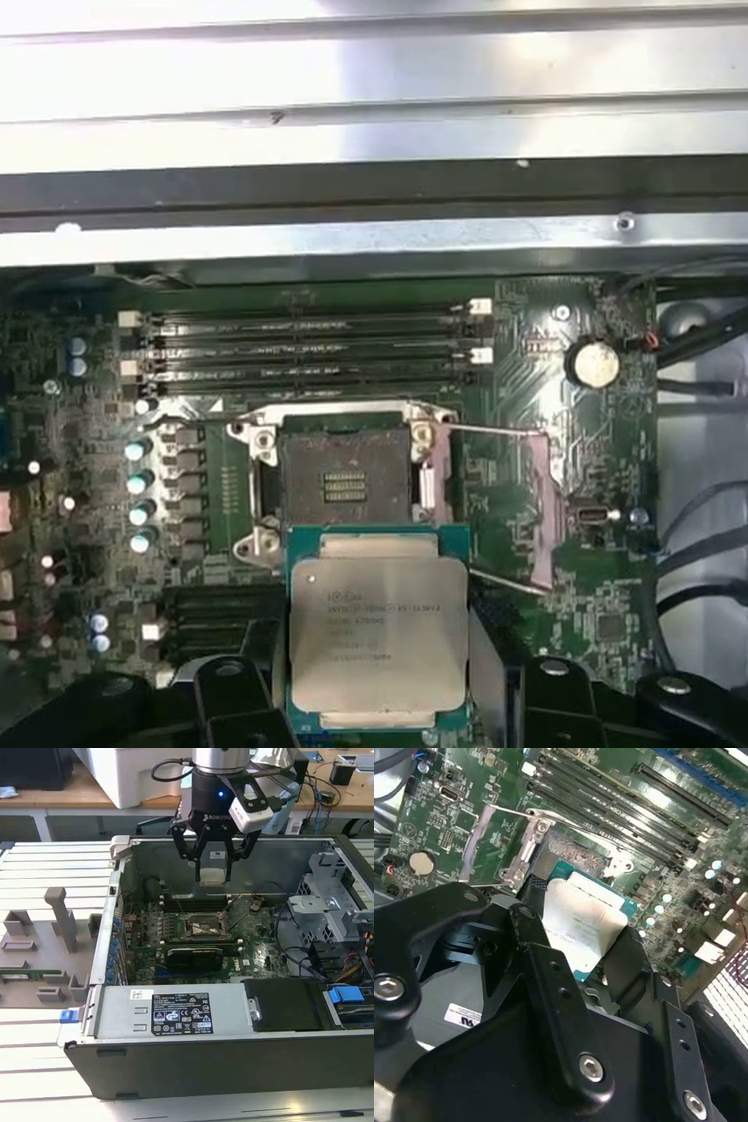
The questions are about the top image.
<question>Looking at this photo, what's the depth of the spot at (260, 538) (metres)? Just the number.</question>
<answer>0.278</answer>
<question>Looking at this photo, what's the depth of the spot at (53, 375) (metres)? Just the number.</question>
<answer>0.274</answer>
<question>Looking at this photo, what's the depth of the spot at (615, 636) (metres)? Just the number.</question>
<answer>0.297</answer>
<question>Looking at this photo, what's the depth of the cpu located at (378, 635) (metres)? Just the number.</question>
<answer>0.152</answer>
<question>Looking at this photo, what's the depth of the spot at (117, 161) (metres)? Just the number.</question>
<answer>0.296</answer>
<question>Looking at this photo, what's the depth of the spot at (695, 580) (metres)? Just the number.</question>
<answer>0.310</answer>
